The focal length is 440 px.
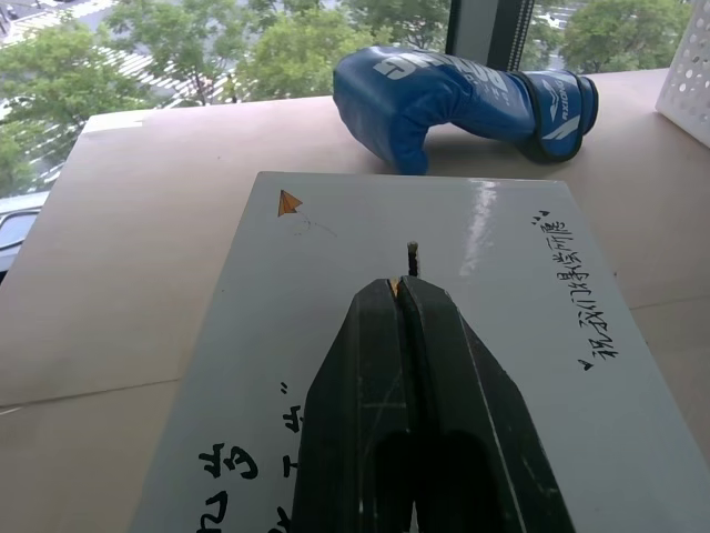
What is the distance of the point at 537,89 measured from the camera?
37.8 cm

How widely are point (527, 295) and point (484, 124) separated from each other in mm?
271

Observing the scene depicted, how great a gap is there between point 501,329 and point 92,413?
7.95 inches

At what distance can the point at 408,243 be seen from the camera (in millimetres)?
138

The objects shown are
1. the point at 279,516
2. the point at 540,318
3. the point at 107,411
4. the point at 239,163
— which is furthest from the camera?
the point at 239,163

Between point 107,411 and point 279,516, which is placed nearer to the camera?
point 279,516

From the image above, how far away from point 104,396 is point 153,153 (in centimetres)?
27.2

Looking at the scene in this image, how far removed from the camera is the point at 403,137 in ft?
1.11

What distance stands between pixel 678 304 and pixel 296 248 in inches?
9.51

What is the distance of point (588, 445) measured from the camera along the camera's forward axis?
97 mm

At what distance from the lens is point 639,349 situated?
11.6cm

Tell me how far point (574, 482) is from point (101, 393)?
0.22 meters

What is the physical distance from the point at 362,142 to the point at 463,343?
1.116ft

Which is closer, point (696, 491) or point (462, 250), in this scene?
point (696, 491)

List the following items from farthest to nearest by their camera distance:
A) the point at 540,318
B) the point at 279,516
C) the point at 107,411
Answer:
the point at 107,411
the point at 540,318
the point at 279,516

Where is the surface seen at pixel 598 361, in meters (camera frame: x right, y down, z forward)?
(0.063, 0.024, 0.112)

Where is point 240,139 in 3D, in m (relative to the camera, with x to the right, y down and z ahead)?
(-0.112, -0.128, 0.431)

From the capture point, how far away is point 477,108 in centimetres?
34.7

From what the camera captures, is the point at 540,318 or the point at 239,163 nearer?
the point at 540,318

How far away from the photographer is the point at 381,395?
6.1 centimetres

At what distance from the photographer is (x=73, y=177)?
0.39m

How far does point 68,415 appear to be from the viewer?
0.698 feet

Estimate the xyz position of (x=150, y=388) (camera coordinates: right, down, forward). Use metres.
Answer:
(-0.106, 0.062, 0.227)
